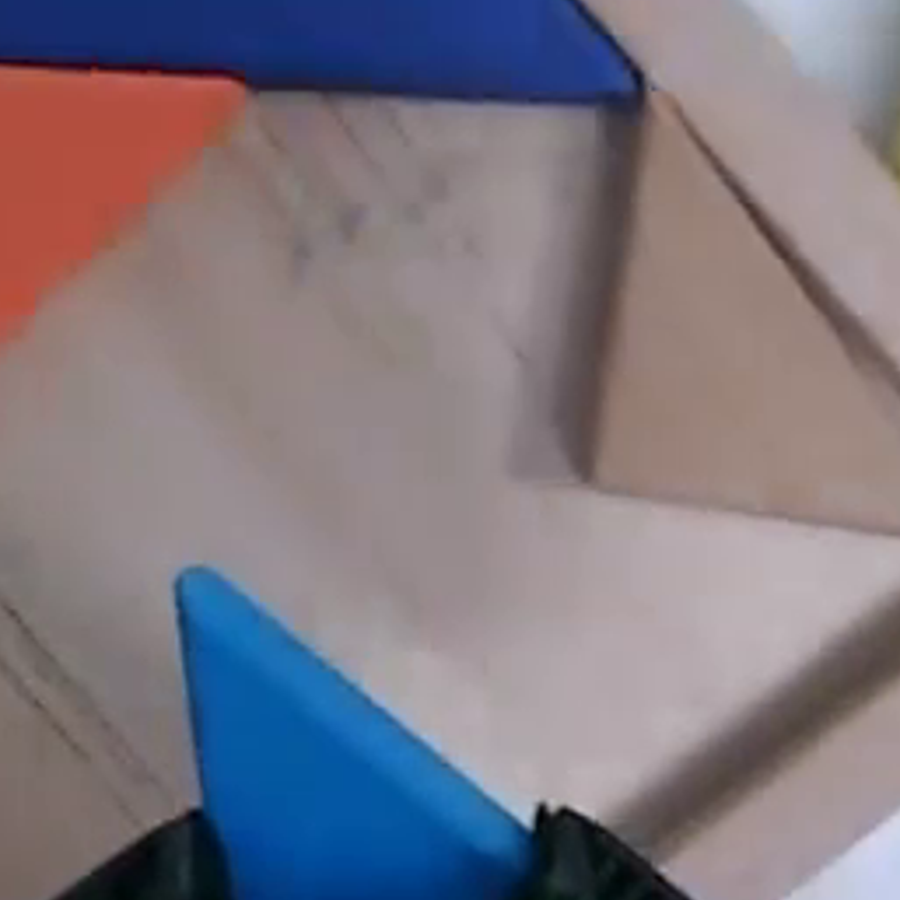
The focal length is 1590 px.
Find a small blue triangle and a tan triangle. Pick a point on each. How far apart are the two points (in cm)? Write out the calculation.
Small blue triangle: at (376, 863), depth ≈ 12.4 cm
Tan triangle: at (740, 404), depth ≈ 15.8 cm
Offset across the image ≈ 5.5 cm
Depth offset = 15.8 − 12.4 = 3.4 cm
Straight-line distance = √(offset across the image² + depth offset²) = √(5.5² + 3.4²) = 6.5 cm
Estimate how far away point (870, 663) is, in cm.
16.2
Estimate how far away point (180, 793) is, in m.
0.167
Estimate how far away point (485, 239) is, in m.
0.158
